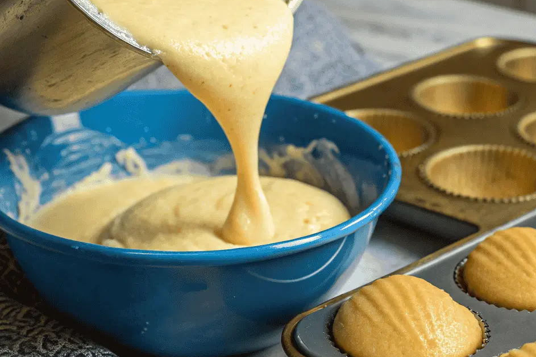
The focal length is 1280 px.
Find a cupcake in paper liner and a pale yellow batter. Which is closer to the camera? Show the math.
Cupcake in paper liner: at (406, 326), depth ≈ 53.3 cm
Pale yellow batter: at (181, 211), depth ≈ 60.1 cm
Compare the depths: 53.3 < 60.1
Closer: cupcake in paper liner
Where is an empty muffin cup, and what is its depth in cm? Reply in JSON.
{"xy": [489, 173], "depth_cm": 75.1}
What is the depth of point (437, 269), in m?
0.590
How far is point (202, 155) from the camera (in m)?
0.697
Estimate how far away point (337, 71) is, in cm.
88.1
